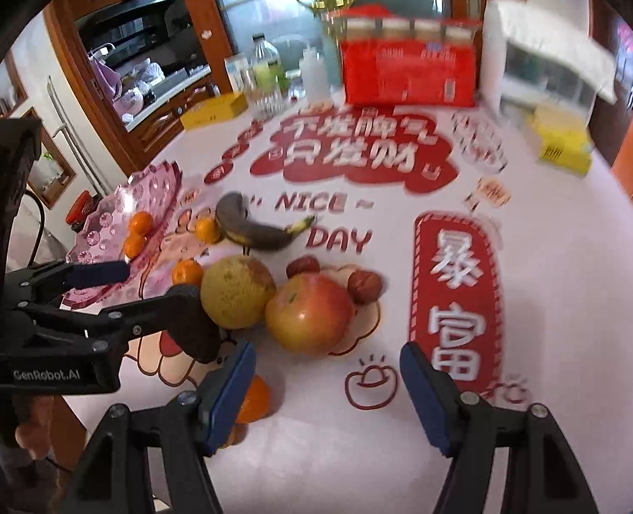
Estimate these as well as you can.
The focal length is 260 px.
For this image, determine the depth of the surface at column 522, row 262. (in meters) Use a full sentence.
Seen from the camera, the surface at column 522, row 262 lies at a depth of 0.223 meters.
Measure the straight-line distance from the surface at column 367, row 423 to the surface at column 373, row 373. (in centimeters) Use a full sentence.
The surface at column 367, row 423 and the surface at column 373, row 373 sit about 4.3 centimeters from each other.
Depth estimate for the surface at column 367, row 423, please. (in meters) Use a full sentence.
The surface at column 367, row 423 sits 0.175 meters from the camera.
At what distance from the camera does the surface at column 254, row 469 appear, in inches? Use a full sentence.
The surface at column 254, row 469 has a depth from the camera of 6.4 inches.
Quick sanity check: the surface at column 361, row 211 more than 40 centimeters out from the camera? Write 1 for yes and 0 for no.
0
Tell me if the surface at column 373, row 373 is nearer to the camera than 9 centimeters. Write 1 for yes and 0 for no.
0
